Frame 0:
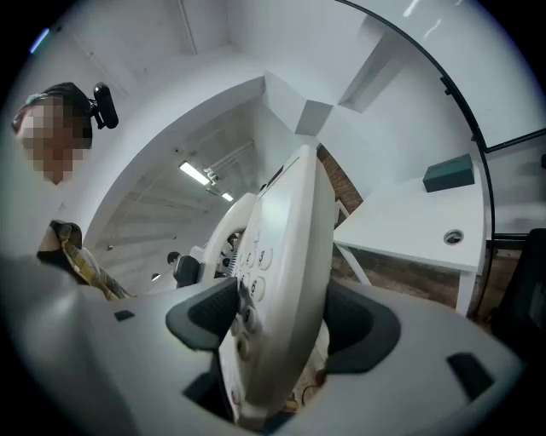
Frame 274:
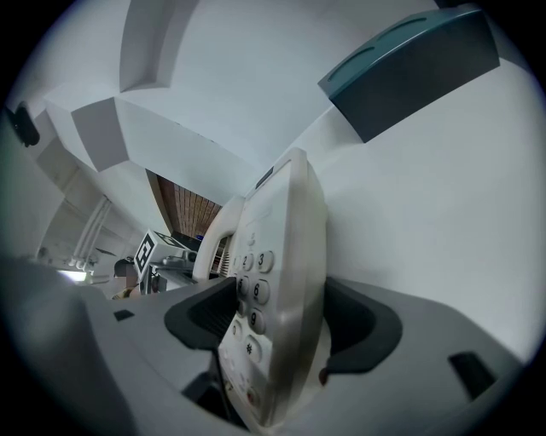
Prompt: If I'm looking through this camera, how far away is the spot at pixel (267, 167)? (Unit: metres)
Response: approximately 0.439 meters

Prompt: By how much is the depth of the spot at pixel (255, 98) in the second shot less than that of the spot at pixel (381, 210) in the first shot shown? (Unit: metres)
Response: 0.281 meters

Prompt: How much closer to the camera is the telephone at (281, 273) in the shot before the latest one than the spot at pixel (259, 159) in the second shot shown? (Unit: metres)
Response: 0.353 meters

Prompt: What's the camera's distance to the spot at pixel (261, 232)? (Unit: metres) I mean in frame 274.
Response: approximately 0.096 meters

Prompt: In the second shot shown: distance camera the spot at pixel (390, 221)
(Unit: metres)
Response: approximately 0.079 meters

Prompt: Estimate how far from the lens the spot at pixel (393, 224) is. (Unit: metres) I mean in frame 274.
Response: approximately 0.076 meters

